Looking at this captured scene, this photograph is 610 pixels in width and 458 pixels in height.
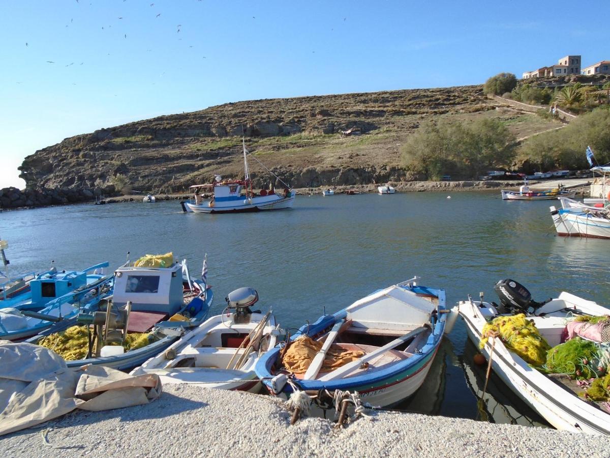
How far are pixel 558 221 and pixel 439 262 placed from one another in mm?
10732

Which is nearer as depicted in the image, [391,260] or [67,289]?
[67,289]

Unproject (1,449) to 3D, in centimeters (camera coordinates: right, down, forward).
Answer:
(-350, 254, 499)

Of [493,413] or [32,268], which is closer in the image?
[493,413]

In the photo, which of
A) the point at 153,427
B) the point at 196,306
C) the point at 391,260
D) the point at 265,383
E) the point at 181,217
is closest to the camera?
the point at 153,427

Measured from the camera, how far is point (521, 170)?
67.3 metres

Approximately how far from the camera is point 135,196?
3103 inches

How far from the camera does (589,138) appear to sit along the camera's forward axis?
61344 millimetres

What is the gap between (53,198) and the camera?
7725cm

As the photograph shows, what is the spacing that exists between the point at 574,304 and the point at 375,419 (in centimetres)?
720

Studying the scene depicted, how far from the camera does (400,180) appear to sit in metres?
70.6

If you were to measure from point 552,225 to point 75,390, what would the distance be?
31795 mm

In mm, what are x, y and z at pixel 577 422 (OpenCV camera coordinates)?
(3977, 2826, 6320)

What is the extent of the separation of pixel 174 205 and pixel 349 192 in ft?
88.0

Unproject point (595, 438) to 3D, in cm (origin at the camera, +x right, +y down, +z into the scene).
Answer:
(354, 255, 527)

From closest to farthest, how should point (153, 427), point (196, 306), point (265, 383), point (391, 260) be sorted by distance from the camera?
point (153, 427) → point (265, 383) → point (196, 306) → point (391, 260)

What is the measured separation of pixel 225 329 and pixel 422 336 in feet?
14.5

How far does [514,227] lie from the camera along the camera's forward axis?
97.5 feet

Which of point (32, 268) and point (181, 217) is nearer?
point (32, 268)

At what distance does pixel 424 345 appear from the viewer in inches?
339

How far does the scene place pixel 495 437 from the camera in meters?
5.20

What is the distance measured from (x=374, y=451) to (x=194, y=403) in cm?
264

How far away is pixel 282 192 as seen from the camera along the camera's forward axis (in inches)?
2736
